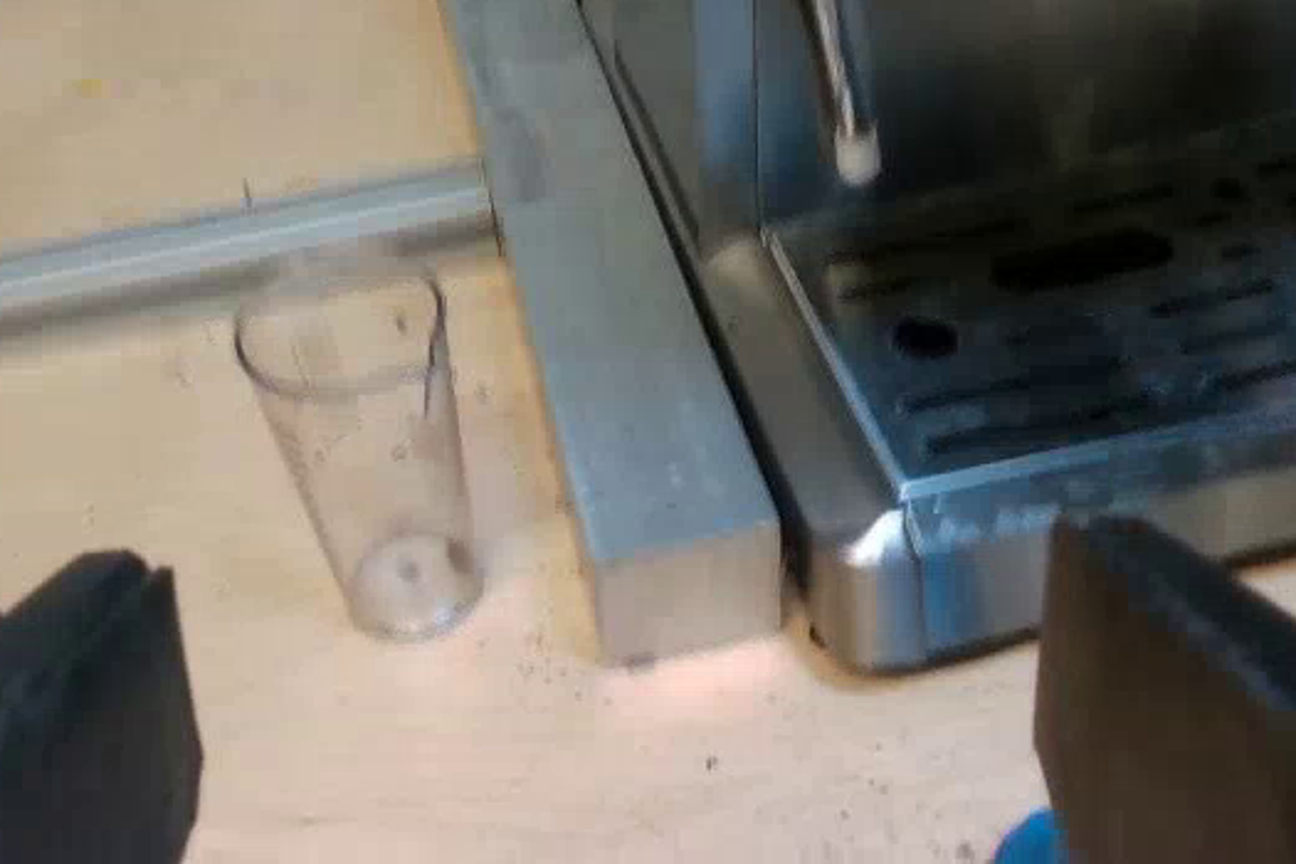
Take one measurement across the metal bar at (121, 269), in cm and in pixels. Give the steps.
Actual size ≈ 2.8 cm
Opposite edges: (115, 234), (130, 311)
Size in the image = √((130 - 115)² + (311 - 234)²) = 78 px
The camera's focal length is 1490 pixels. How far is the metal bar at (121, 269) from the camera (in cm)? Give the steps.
Depth = focal length · actual size / size in the image = 1490 · 2.8 / 78 = 53.5 cm
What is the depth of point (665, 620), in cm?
39.8
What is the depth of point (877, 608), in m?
0.376
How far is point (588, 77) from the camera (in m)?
0.539
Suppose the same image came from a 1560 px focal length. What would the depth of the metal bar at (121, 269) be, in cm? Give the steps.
Depth = focal length · actual size / size in the image = 1560 · 2.8 / 78 = 56.0 cm
